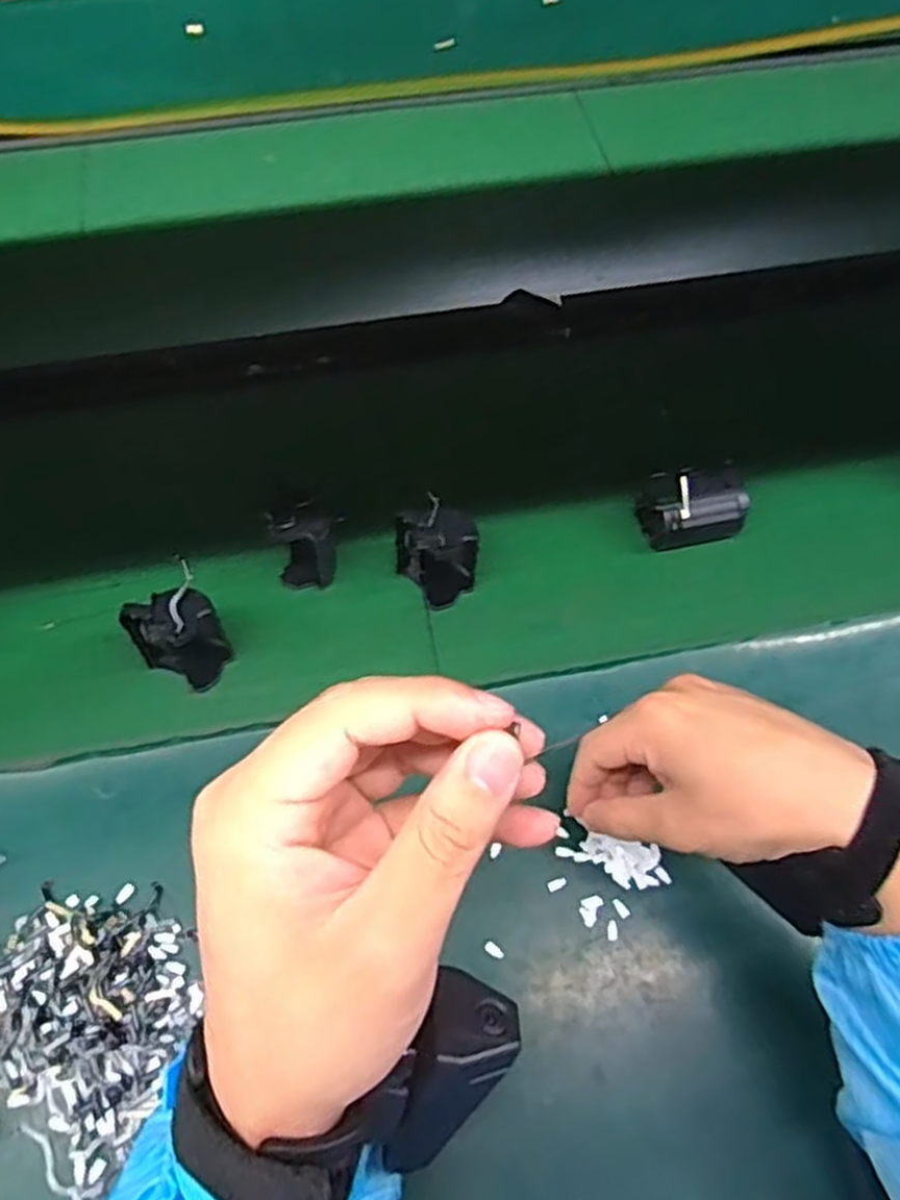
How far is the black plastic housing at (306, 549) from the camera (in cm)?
56.2
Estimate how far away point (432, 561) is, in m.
0.54
